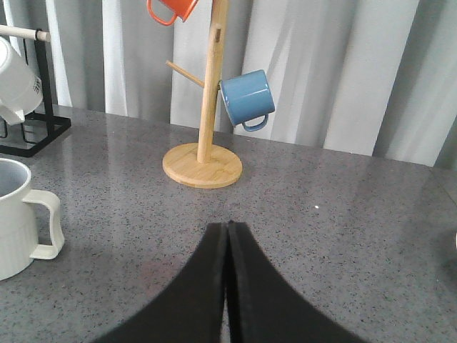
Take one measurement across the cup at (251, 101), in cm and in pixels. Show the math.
Actual size: about 6.8 cm
Edge pixels: (226, 109), (271, 96)
Size in the image = sqrt((271 - 226)^2 + (109 - 96)^2) = 47 px
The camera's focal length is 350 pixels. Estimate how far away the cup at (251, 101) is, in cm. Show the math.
Distance = focal length * actual size / size in the image = 350 * 6.8 / 47 = 50.6 cm
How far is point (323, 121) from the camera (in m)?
0.688
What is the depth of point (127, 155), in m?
0.581
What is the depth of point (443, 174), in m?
0.661
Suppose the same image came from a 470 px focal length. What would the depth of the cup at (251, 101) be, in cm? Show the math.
Distance = focal length * actual size / size in the image = 470 * 6.8 / 47 = 68.0 cm
